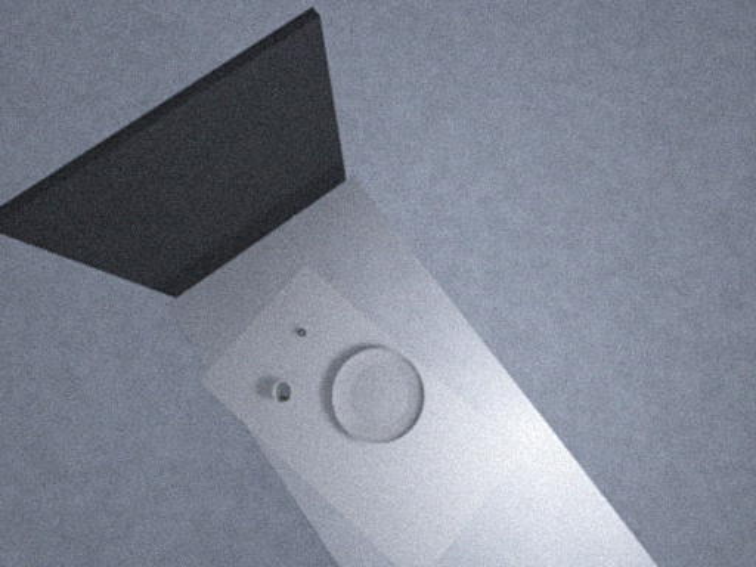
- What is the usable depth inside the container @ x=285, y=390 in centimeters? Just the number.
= 1.9
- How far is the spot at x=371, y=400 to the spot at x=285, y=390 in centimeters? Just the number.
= 19.0
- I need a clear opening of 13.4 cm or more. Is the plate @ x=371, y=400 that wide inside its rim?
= Yes
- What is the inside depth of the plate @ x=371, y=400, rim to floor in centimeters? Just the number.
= 1.7
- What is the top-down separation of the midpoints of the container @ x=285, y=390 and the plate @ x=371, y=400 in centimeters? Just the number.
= 20.9
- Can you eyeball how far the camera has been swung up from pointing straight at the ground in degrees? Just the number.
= 10
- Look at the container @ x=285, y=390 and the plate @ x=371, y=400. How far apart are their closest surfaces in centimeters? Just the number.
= 8.4
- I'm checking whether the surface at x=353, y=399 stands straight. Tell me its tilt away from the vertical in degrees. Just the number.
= 87
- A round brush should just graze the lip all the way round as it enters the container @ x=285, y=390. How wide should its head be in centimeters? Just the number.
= 3.9
